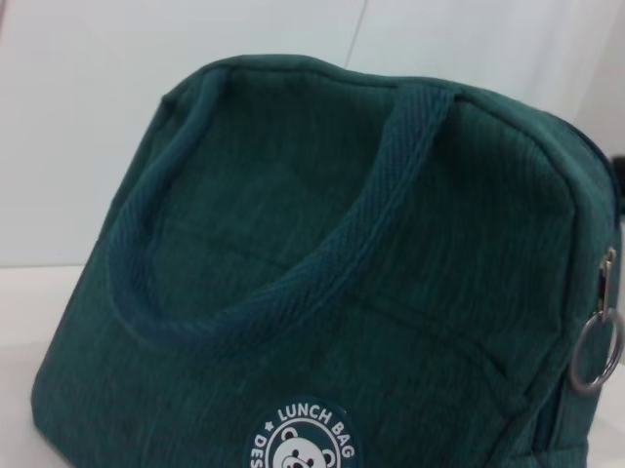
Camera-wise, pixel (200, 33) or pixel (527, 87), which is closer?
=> That's pixel (200, 33).
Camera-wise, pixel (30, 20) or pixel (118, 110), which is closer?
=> That's pixel (30, 20).
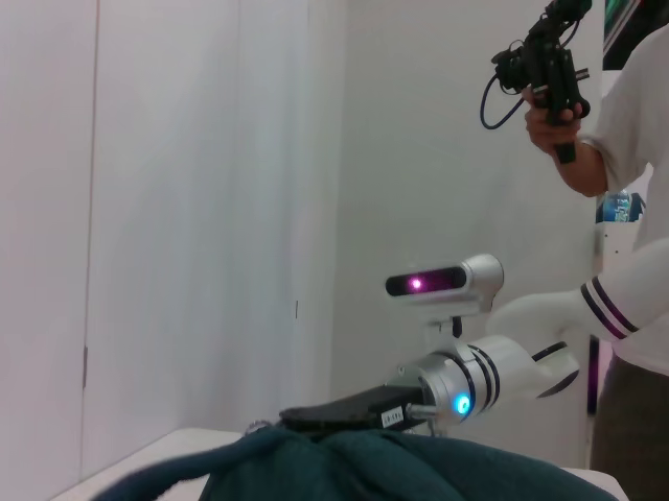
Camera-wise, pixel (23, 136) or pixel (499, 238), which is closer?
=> That's pixel (23, 136).
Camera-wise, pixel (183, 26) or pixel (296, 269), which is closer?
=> That's pixel (183, 26).
